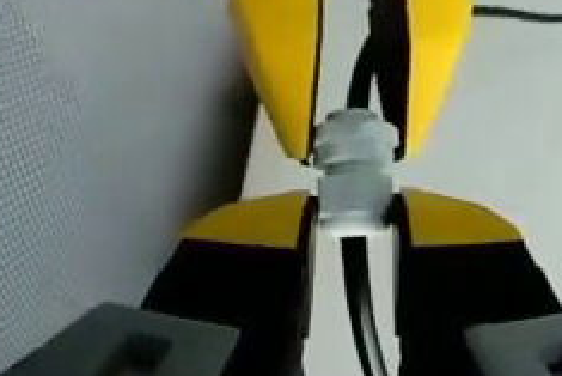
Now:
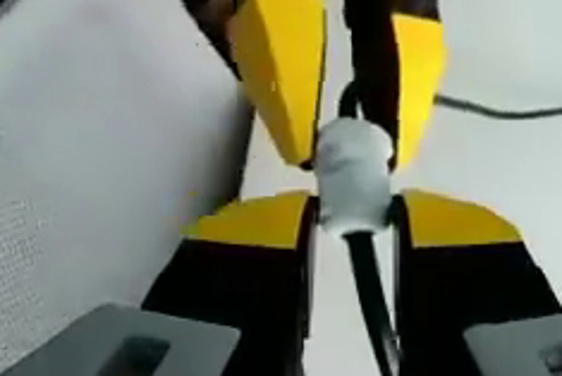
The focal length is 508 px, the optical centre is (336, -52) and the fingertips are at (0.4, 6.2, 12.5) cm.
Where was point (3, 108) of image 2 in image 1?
[4, 9]
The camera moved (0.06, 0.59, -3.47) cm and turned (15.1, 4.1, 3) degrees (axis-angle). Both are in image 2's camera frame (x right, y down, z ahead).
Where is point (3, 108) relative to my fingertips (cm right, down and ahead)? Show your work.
Same point in image 1: (4, 9)
Lens distortion: too large to triangulate
Depth by eye ≈ 22.7 cm
Right of the camera ≈ -18.5 cm
Down from the camera ≈ 8.9 cm
Offset = (right, down, depth) - fingertips = (-18.5, 8.9, 22.7) - (0.4, 6.2, 12.5) = (-18.9, 2.7, 10.2) cm
Between the fingers? no
